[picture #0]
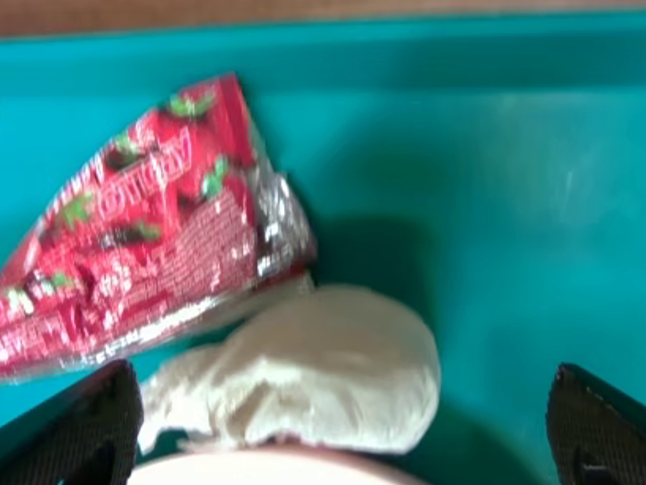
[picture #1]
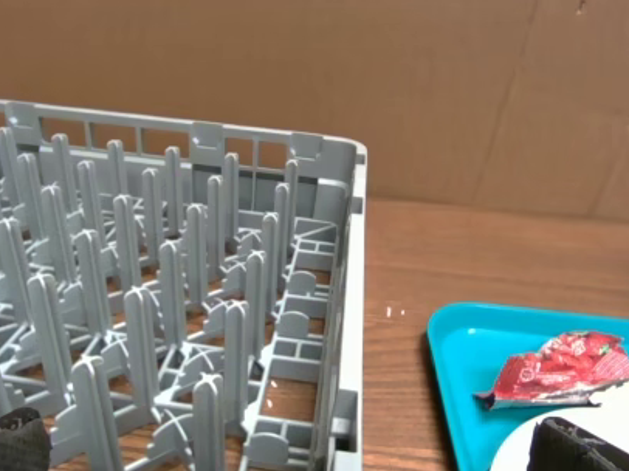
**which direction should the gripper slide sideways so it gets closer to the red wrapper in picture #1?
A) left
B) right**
B)

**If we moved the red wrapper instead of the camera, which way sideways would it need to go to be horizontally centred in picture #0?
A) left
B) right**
B)

